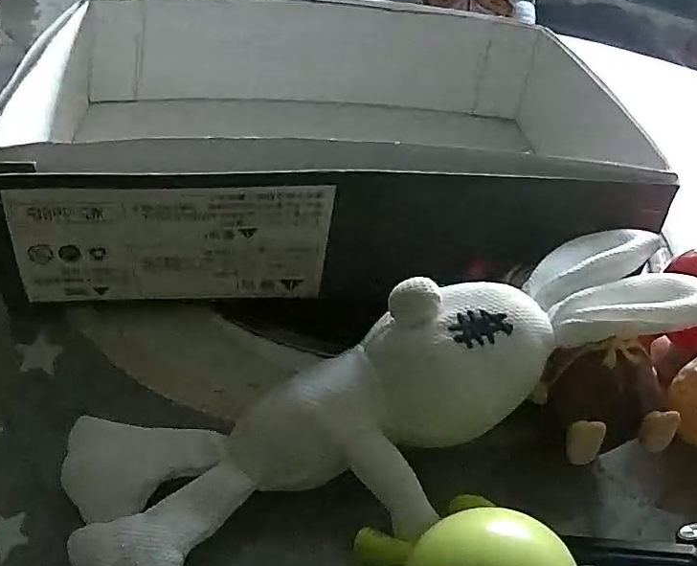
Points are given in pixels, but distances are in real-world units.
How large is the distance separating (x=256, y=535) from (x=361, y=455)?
0.143ft

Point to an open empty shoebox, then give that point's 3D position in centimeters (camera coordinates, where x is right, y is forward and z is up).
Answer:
(321, 144), at (-1.1, 25.2, 5.0)

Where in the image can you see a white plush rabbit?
(388, 400)

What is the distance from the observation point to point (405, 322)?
0.208 m

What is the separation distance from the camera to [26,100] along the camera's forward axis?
282mm

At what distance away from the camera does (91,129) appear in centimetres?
38.7

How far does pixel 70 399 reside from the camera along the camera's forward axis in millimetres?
246

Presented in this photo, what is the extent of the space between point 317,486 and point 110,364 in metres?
0.101

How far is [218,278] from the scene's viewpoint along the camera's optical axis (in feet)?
0.904

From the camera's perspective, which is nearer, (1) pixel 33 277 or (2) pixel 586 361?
(2) pixel 586 361

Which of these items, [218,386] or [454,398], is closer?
[454,398]

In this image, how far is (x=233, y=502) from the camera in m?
0.203

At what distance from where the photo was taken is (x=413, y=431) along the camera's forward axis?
0.679 ft

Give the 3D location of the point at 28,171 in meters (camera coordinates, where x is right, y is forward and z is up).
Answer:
(-0.113, 0.230, 0.042)

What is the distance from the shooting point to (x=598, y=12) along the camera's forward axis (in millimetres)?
1781

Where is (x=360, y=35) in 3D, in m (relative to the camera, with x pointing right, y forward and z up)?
(0.002, 0.413, 0.149)

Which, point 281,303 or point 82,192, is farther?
point 281,303

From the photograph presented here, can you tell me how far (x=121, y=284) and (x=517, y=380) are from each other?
0.517 feet

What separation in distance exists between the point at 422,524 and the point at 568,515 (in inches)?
2.40
